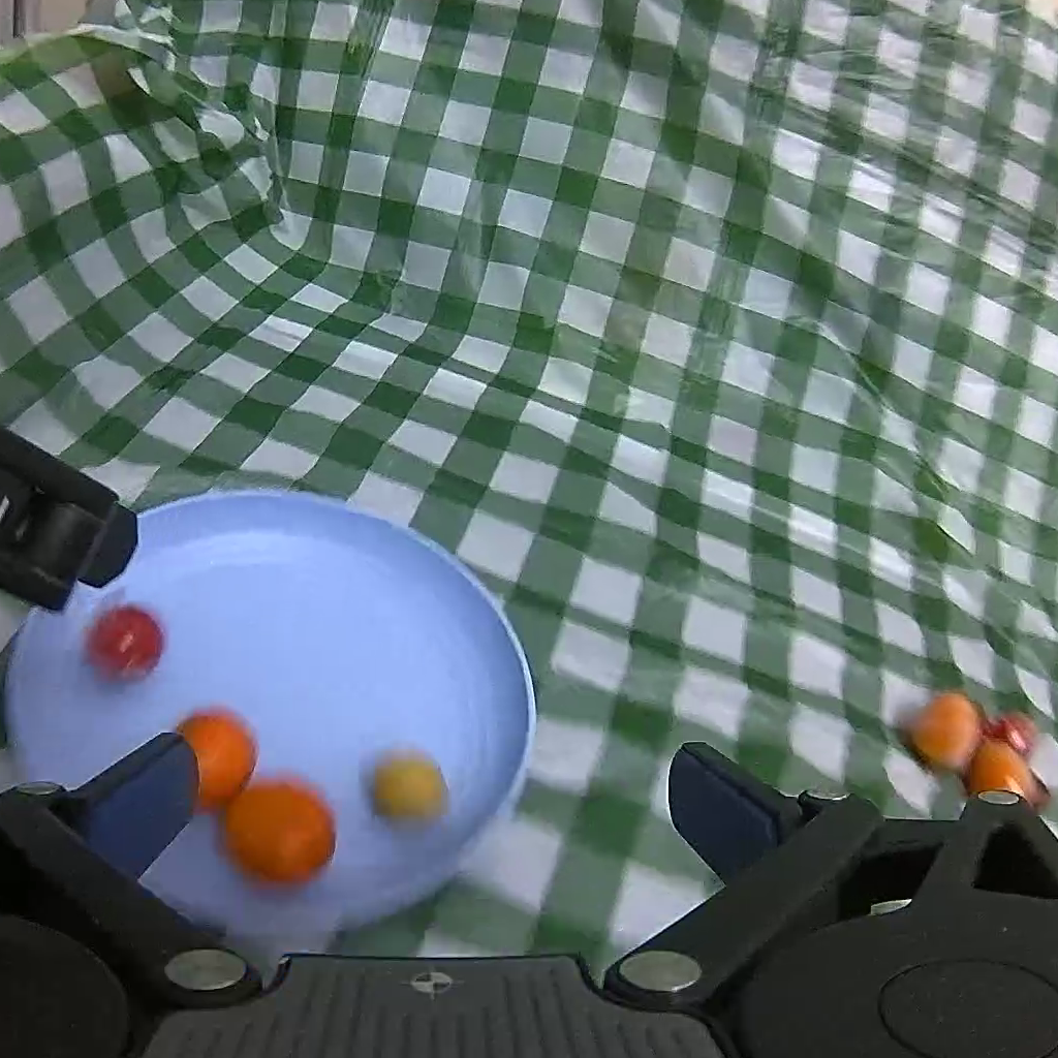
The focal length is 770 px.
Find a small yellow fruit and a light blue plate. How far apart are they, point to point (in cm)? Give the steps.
Small yellow fruit: pixel (409, 788), depth ~ 26.6 cm
Light blue plate: pixel (312, 616), depth ~ 32.9 cm
Offset in the image plane ~ 7.2 cm
Depth offset = 32.9 - 26.6 = 6.3 cm
Total distance = sqrt(offset in the image plane**2 + depth offset**2) = sqrt(7.2**2 + 6.3**2) = 9.6 cm
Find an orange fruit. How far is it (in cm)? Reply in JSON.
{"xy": [277, 827], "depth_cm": 23.5}
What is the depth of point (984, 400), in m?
0.466
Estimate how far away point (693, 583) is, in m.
0.400
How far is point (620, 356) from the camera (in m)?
0.517
